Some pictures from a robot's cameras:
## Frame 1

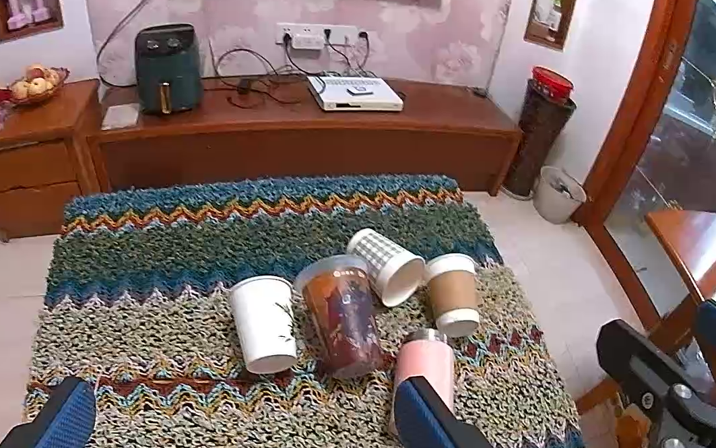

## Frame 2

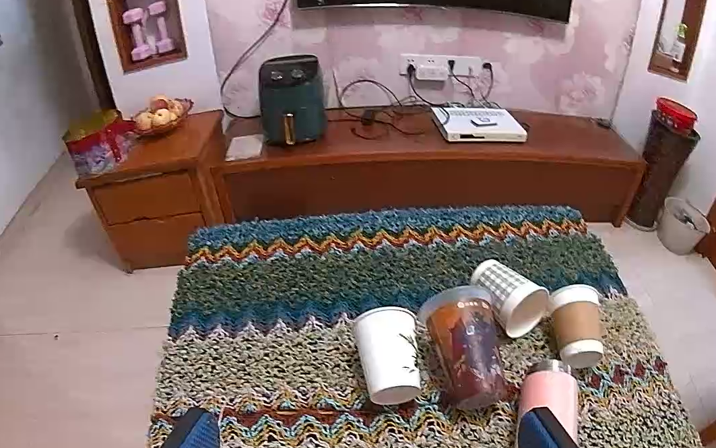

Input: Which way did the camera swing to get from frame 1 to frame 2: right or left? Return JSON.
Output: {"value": "left"}
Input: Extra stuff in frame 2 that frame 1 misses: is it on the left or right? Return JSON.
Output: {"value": "left"}
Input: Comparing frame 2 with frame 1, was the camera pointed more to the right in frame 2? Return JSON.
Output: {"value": "no"}
